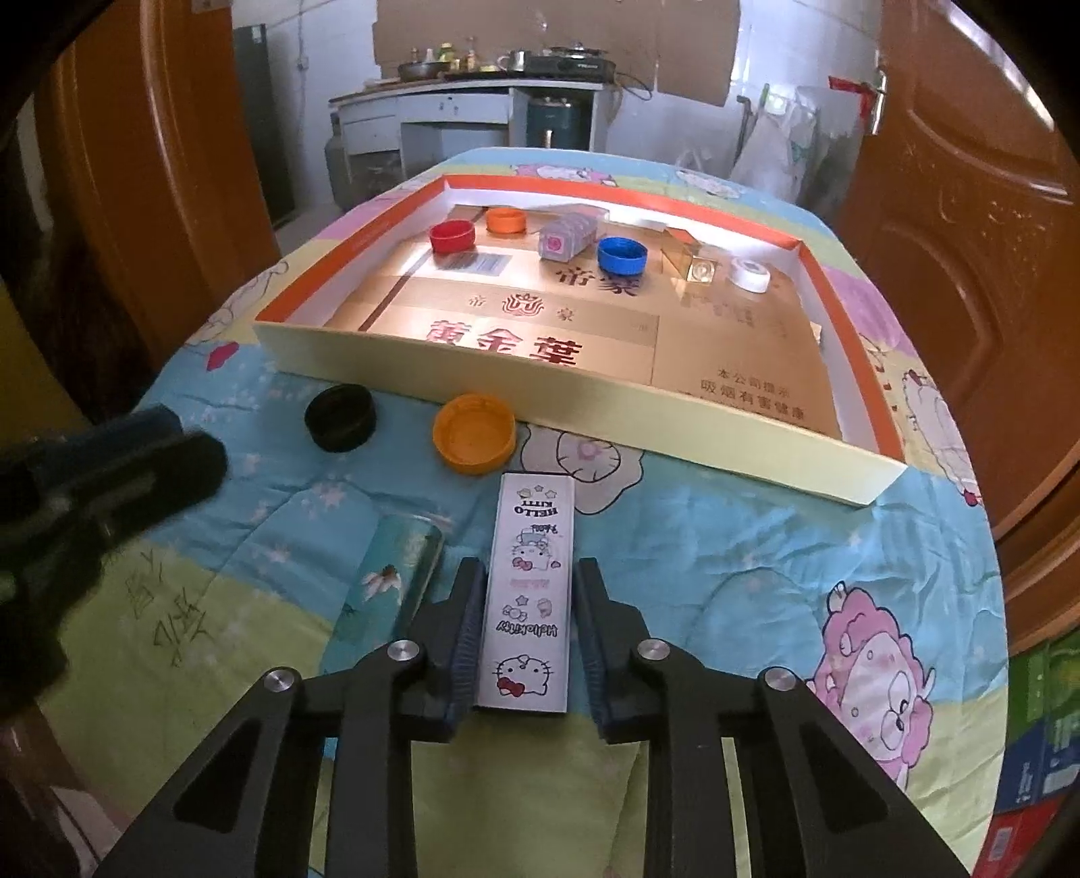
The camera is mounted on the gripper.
The real width of the orange cap near (474, 431) is roughly 3.1 centimetres.
The estimated depth of the orange cap near (474, 431) from the camera is 15.3 centimetres.
Of the black cap near (339, 419) and the white Hello Kitty box near (523, 672), the one with the larger depth is the black cap.
